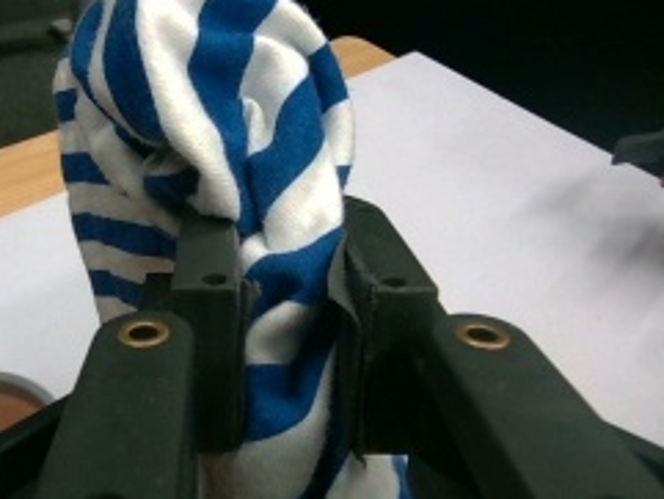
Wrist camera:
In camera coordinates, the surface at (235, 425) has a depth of 8.5 cm.
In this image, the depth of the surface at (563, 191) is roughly 63.6 cm.
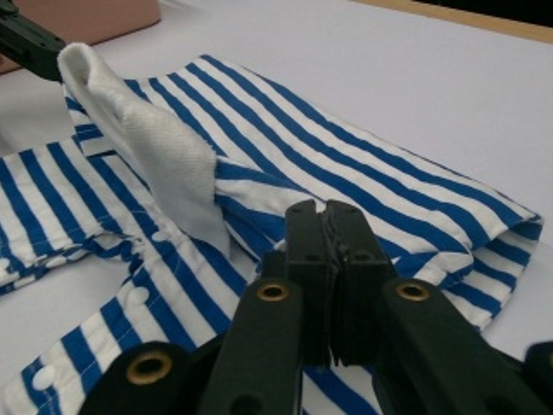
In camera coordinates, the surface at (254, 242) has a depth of 18.1 cm.
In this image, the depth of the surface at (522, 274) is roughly 17.4 cm.
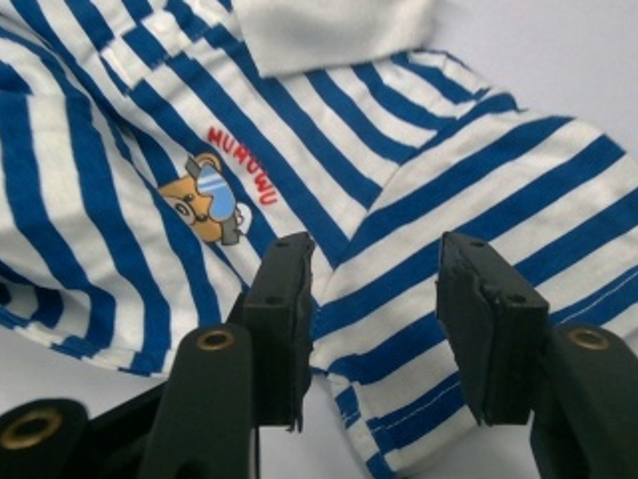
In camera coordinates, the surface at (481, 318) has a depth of 7.5 cm.
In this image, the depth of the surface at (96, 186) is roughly 14.5 cm.
